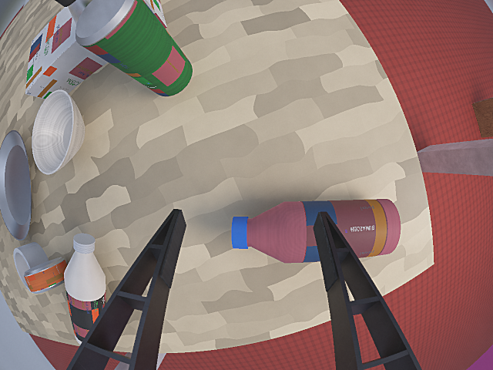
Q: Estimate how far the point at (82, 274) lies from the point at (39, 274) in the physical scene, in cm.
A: 9
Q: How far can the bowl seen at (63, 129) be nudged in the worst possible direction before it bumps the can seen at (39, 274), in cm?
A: 13
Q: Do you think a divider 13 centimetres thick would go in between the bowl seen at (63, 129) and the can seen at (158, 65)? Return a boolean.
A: False
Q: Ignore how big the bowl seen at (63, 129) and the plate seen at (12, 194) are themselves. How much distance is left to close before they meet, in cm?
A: 7
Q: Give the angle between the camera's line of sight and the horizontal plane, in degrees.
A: 84
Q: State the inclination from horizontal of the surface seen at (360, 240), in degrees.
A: 5
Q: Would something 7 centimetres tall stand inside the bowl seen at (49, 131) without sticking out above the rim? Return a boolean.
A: False
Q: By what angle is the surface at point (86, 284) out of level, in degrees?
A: 54
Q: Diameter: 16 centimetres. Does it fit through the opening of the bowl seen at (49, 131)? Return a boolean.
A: False
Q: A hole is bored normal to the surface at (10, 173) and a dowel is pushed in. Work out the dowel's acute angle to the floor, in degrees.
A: 90
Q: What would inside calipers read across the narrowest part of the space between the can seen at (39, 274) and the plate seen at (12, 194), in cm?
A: 7
